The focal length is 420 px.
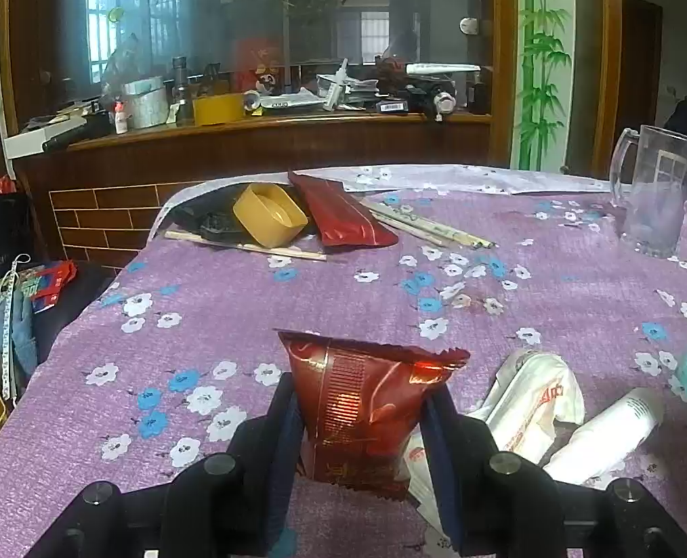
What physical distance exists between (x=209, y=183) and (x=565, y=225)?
464 mm

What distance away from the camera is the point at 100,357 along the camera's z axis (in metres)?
0.268

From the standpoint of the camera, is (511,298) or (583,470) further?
(511,298)

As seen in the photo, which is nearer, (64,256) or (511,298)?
(511,298)

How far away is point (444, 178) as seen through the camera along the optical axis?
1.982ft

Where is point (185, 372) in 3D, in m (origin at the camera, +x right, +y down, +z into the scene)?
(-0.108, 0.064, 0.265)

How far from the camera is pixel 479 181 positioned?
597mm

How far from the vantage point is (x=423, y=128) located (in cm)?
74.5

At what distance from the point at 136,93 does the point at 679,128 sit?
9.927 ft

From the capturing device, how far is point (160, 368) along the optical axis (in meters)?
0.268

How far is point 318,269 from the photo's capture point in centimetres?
38.9

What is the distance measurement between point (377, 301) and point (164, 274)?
0.662ft

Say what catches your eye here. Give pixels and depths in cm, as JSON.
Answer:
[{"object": "dark red snack wrapper", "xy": [363, 407], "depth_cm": 10.4}, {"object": "table", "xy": [570, 298], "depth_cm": 33.0}, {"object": "white tube", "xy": [604, 437], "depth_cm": 17.0}]

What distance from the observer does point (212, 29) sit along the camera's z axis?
82.4cm

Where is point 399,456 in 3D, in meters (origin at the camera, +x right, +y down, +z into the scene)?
(0.015, 0.048, 0.106)

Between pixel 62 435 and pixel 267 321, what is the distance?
17.6 cm

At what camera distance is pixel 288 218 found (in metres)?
0.445

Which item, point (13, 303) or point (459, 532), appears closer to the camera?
point (459, 532)
